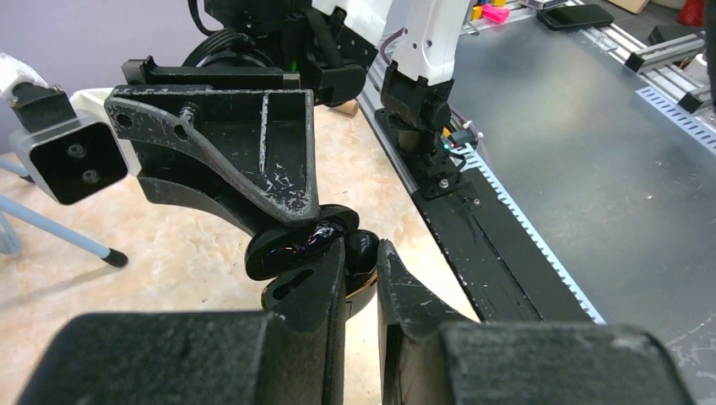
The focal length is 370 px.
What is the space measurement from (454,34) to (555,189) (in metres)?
0.279

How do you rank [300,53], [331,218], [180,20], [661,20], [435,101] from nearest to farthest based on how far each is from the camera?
[331,218]
[300,53]
[435,101]
[180,20]
[661,20]

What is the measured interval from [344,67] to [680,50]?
74.7 cm

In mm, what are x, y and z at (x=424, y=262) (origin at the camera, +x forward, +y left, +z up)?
(475, -78, -78)

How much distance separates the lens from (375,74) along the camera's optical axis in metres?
0.695

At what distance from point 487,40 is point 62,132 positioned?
76.2 centimetres

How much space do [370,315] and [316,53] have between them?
0.297m

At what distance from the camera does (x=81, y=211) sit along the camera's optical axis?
20.93 inches

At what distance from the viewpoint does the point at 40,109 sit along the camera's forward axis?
18.7cm

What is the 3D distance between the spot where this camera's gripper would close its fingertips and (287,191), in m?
0.040

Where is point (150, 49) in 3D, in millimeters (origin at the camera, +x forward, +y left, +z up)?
(603, 356, 256)

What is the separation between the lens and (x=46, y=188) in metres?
0.197

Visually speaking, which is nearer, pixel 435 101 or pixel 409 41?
pixel 409 41

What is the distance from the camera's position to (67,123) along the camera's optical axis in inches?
7.71

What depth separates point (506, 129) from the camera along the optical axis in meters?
0.607

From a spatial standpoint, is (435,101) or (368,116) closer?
(435,101)

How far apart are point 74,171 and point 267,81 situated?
0.120 m

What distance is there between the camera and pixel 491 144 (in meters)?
0.589

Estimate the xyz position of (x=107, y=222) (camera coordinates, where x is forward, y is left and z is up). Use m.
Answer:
(0.518, 0.368, -0.028)

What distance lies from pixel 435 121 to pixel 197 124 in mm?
344

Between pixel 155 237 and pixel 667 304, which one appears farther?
pixel 155 237

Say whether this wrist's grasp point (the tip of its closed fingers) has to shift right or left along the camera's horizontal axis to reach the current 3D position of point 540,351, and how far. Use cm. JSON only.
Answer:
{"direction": "right", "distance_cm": 1.6}

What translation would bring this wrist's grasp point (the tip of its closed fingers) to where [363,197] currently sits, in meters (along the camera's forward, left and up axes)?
(0.386, 0.001, 0.026)

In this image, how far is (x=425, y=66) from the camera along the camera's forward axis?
0.420 meters

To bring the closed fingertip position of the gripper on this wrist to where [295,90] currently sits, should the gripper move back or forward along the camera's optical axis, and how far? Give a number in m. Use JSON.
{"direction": "forward", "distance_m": 0.037}

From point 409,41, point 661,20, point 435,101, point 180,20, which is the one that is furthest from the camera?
point 661,20

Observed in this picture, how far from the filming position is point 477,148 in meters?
0.585
